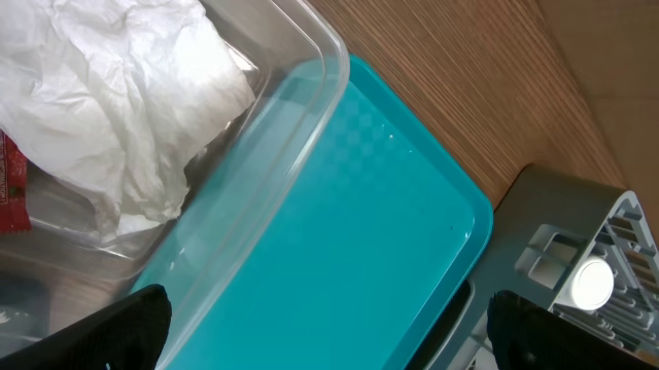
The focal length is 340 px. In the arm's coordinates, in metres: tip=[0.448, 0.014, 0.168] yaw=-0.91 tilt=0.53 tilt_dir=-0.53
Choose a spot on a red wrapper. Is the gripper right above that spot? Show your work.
Red wrapper: at (16, 222)
Where the gripper would land: (259, 225)
Offset right in the image ≈ -0.100 m
Offset up in the image ≈ -0.002 m
Image right, in the arm's axes = (cos(yaw), sin(yaw)) = (cos(-0.91), sin(-0.91)) = (0.614, -0.790)
Image up, in the arm's axes = (-sin(yaw), cos(yaw)) = (0.790, 0.614)
Move = offset right × image right + offset up × image up = -0.100 × (0.614, -0.790) + (-0.002) × (0.790, 0.614) = (-0.063, 0.078) m
New position = tip + move = (0.448, 0.014) + (-0.063, 0.078) = (0.385, 0.092) m
Length of the move = √((-0.063)² + 0.078²) = 0.100 m
Lined up (within 0.02 m)? 0.100 ≥ 0.02, so no
